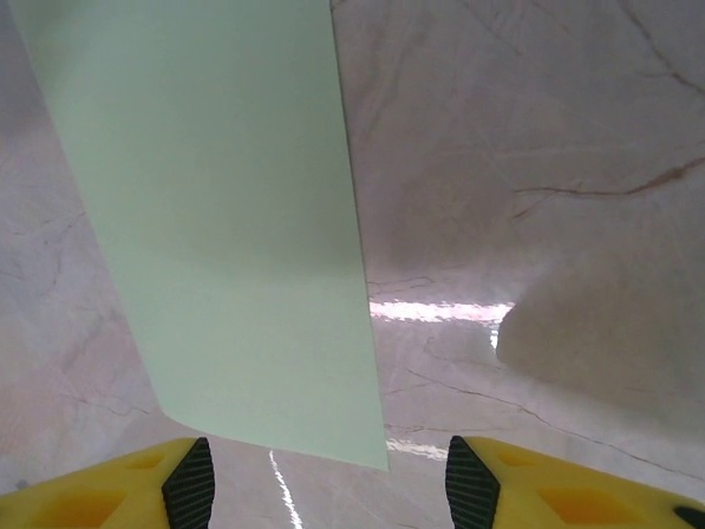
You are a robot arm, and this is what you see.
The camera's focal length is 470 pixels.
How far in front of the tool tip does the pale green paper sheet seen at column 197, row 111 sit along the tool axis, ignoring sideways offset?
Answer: about 2.2 inches
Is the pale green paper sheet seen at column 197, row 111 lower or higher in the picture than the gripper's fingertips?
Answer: higher
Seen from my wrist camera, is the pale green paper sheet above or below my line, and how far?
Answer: up by 2.4 inches
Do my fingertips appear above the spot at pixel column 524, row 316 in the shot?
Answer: no
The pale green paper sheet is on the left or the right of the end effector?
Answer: left
